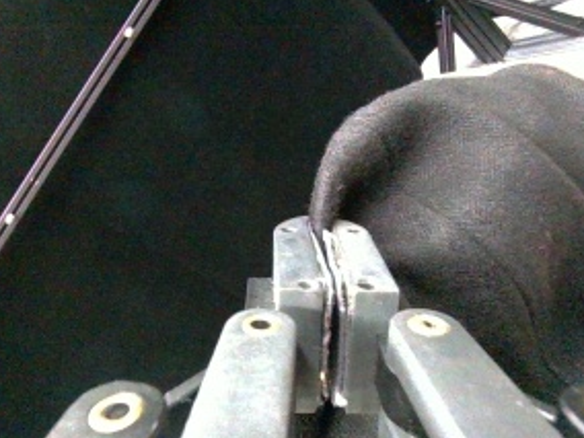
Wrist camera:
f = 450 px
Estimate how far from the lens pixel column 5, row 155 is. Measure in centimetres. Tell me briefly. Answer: Somewhere near 107.0 cm.
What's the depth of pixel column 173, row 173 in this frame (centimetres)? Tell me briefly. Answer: Looks like 126.7 cm.
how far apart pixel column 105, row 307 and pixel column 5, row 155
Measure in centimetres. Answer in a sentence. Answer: My estimate is 48.8 cm.
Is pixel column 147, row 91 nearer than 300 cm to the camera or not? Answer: yes
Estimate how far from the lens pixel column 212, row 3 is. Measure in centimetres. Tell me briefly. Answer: 121.6 cm or so.
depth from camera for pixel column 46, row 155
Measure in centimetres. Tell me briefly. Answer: Looks like 107.9 cm.
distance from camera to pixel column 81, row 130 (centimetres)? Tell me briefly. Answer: Roughly 113.8 cm from the viewpoint.
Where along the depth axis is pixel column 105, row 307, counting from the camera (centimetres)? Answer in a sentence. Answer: It's about 126.7 cm away.
